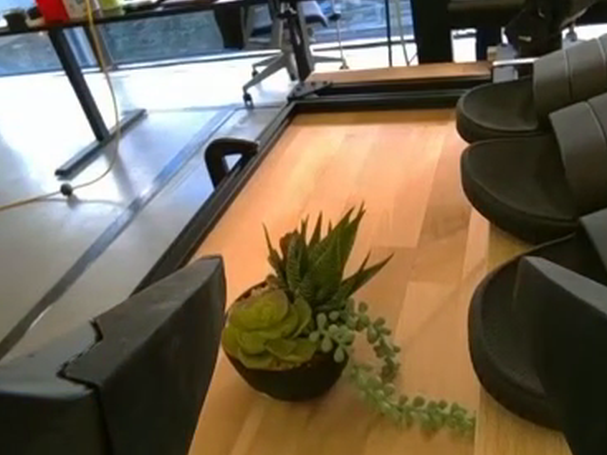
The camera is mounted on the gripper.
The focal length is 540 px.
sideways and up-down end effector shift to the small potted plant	3cm left; 16cm down
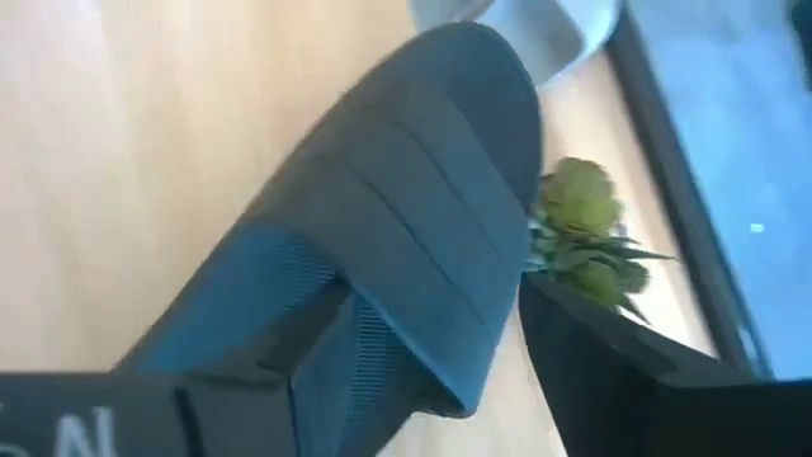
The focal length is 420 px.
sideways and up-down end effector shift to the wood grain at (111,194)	12cm left; 1cm up
